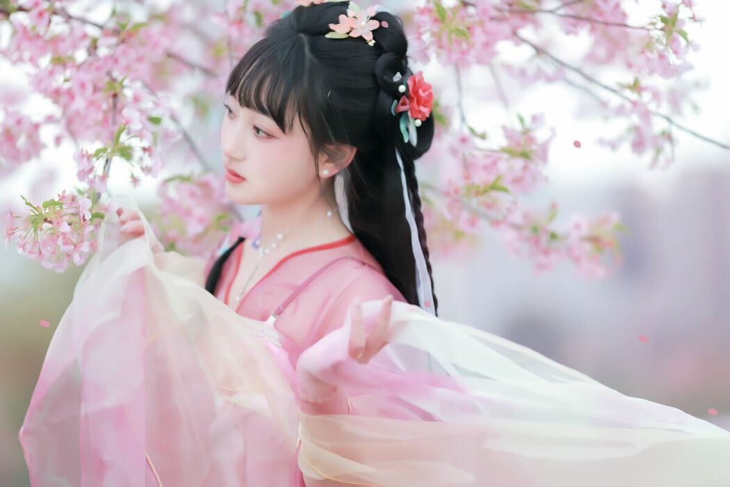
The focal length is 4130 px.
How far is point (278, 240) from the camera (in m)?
5.022
